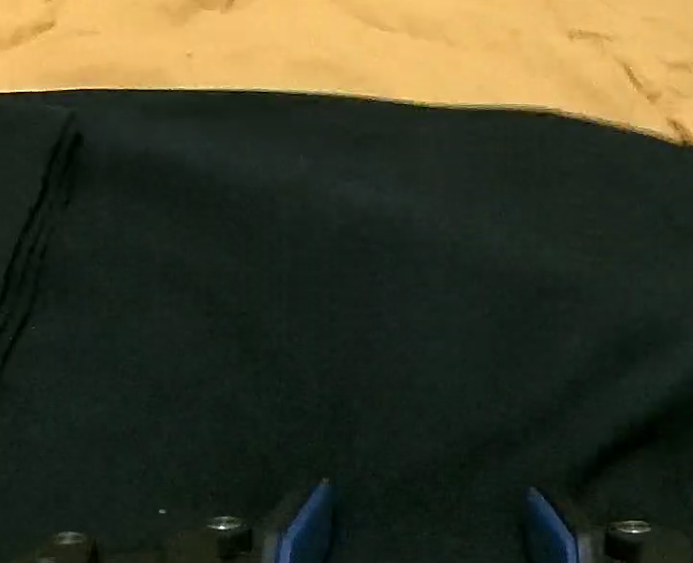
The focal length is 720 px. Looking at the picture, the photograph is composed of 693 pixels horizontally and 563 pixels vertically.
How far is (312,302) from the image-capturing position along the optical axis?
0.19 m

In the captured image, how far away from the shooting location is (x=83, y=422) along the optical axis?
15.8cm

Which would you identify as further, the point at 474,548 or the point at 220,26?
the point at 220,26

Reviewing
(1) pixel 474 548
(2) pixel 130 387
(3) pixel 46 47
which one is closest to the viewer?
(1) pixel 474 548

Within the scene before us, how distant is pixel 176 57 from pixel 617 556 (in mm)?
268

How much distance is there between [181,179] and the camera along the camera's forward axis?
212 mm

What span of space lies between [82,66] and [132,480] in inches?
7.89

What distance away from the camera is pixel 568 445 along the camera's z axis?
0.501ft

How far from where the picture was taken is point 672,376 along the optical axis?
16.6 cm

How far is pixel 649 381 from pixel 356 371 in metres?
0.07

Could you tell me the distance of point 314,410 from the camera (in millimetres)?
166

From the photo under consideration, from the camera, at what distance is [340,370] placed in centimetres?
17.4

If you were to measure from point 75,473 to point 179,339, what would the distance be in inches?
1.76

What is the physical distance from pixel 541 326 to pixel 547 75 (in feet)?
0.66

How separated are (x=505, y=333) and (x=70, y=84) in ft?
0.67

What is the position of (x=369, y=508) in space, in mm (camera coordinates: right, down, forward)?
(4, 46, 141)

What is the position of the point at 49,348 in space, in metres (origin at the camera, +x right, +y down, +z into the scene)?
(-0.076, 0.016, 0.171)

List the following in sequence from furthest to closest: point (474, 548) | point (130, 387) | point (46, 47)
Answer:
point (46, 47), point (130, 387), point (474, 548)

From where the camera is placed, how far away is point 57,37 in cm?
29.8

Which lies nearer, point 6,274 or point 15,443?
point 15,443

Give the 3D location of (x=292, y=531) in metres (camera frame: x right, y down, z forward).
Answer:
(-0.010, 0.041, 0.112)

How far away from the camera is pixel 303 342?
7.06 inches

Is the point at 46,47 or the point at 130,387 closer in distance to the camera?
the point at 130,387
